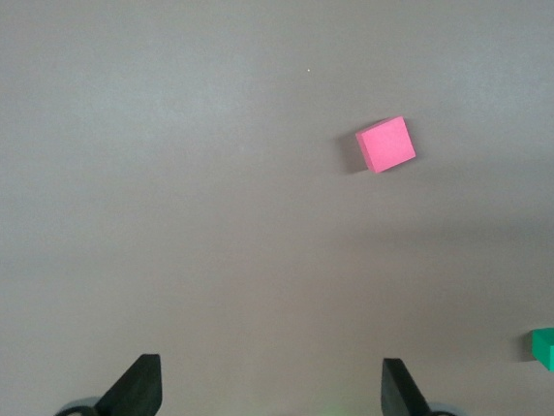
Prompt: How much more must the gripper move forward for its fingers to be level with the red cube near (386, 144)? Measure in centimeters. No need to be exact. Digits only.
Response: 37

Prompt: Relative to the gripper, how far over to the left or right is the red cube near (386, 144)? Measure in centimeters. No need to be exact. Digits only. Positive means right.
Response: 14

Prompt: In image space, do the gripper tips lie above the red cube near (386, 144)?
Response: no

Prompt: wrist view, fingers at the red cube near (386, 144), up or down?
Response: up

